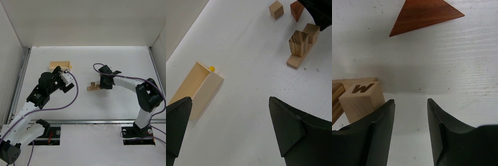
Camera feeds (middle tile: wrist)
Measured sideways from the fingers, the position of the upright striped block located at (298, 43) is 14 cm right.
Measured sideways from the fingers, the position of the pale cube located at (312, 32) is 19 cm right.
Measured sideways from the fingers, the position of the flat pale plank located at (298, 57) is 17 cm right.
As far as I can tell, the pale cube located at (312, 32) is 31 cm from the camera.
